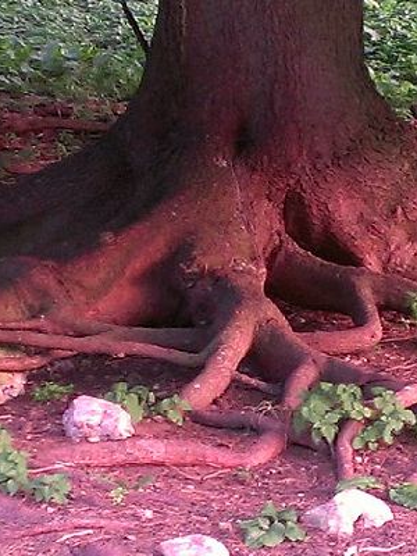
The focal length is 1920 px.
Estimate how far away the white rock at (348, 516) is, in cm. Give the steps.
Edges: (305, 527), (386, 502)
Physical size ~ 18.4 cm
Size in the image = sqrt((386 - 305)**2 + (527 - 502)**2) = 85 px
Depth = focal length * physical size / size in the image = 1920 * 18.4 / 85 = 415.6 cm
